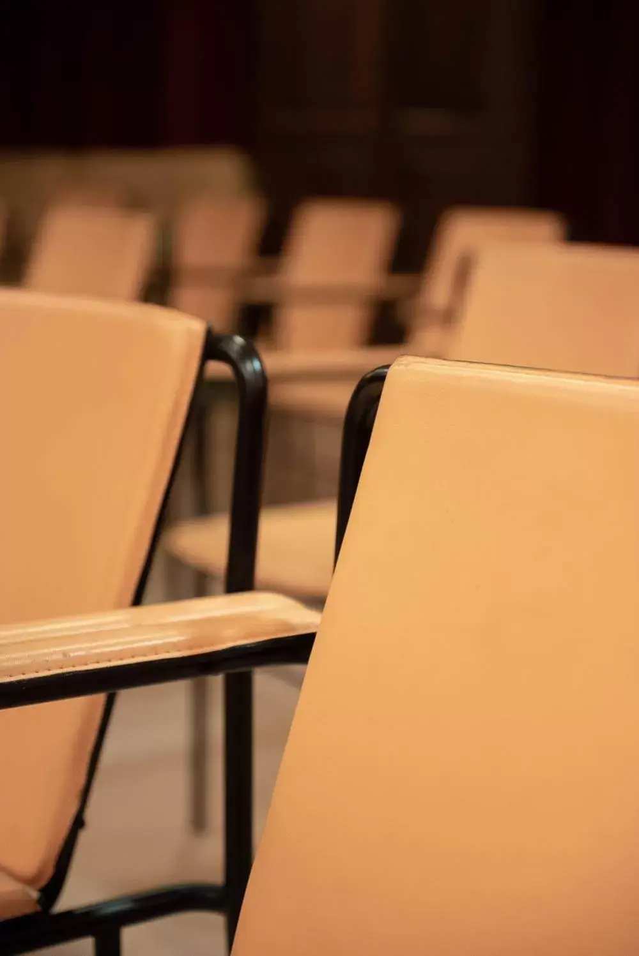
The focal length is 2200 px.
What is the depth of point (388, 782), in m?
2.177
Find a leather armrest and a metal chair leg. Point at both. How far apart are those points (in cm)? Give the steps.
Leather armrest: at (317, 362), depth ≈ 352.0 cm
Metal chair leg: at (201, 683), depth ≈ 340.5 cm
Gap across the image ≈ 53.5 cm
Depth gap = 352.0 - 340.5 = 11.5 cm
Straight-line distance = √(gap across the image² + depth gap²) = √(53.5² + 11.5²) = 54.7 cm
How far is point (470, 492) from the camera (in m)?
2.180
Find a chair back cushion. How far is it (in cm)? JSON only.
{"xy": [337, 268], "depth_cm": 487.0}
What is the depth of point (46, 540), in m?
2.472
